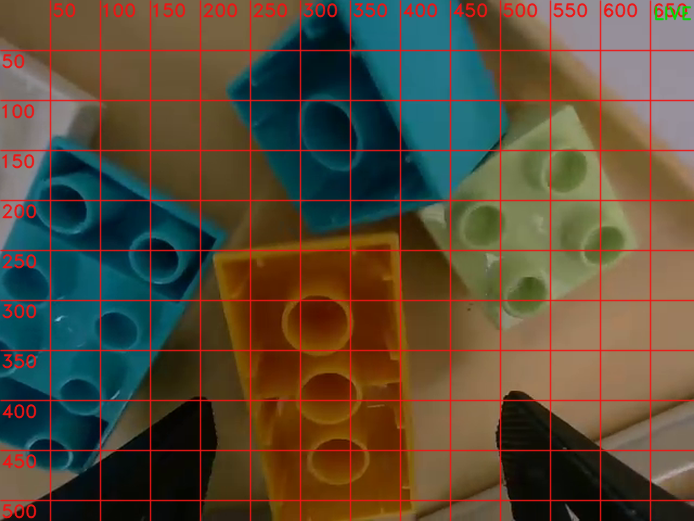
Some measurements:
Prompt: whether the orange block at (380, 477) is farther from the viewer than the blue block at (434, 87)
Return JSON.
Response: {"value": true}

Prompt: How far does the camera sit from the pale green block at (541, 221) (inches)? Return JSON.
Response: {"value_in": 3.0}

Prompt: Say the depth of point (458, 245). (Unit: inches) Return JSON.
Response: {"value_in": 3.1}

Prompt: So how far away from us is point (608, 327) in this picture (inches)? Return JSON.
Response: {"value_in": 4.2}

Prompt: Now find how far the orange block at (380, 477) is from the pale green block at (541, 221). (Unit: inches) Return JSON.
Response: {"value_in": 2.5}

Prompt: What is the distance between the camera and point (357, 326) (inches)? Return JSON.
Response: {"value_in": 3.4}

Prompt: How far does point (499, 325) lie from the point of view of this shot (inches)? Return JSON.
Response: {"value_in": 3.3}

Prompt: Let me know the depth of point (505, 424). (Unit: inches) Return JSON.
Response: {"value_in": 3.6}

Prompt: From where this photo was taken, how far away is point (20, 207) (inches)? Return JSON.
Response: {"value_in": 3.1}

